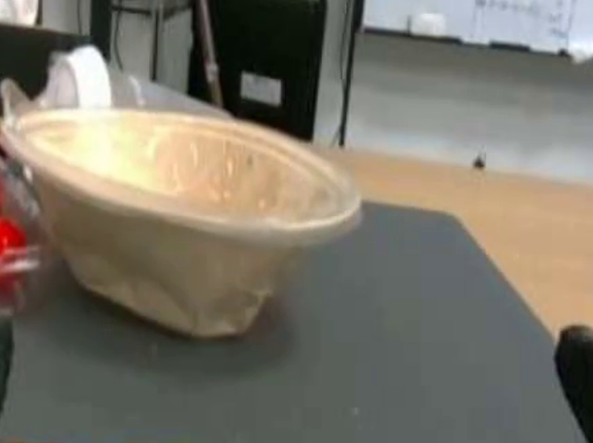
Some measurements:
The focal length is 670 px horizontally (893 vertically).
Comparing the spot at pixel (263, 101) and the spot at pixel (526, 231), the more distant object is the spot at pixel (263, 101).
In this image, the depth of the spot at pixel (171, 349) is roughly 12.4 inches.
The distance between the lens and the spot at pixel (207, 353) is 12.5 inches.
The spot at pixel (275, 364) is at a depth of 12.8 inches.
